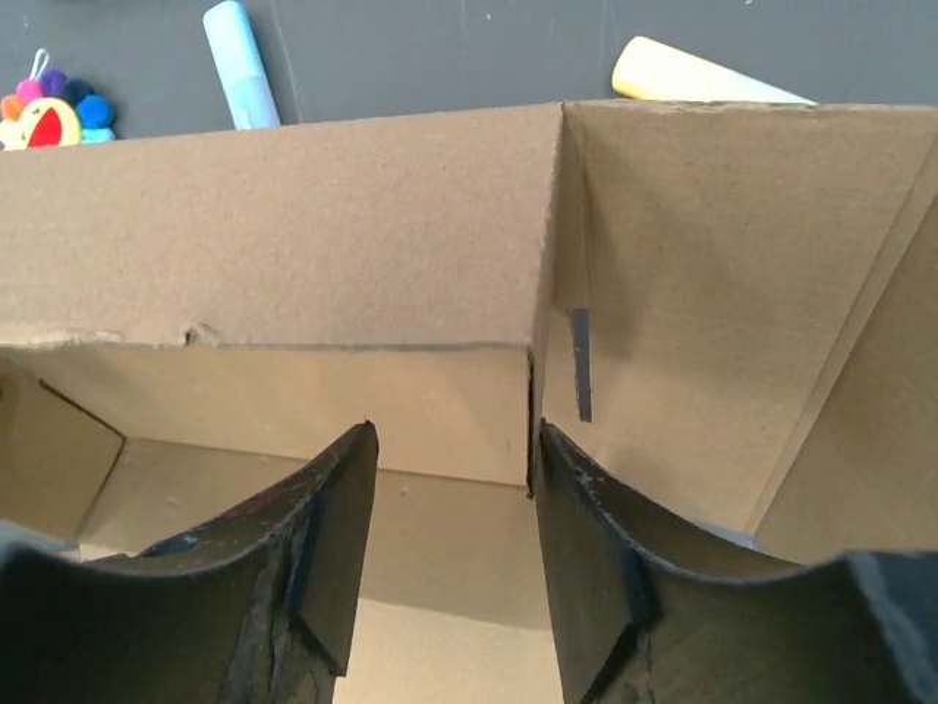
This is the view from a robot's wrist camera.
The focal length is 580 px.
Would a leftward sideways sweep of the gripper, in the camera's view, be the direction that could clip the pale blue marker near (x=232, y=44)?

yes

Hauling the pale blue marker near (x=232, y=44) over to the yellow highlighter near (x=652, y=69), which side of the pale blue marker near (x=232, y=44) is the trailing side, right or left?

left

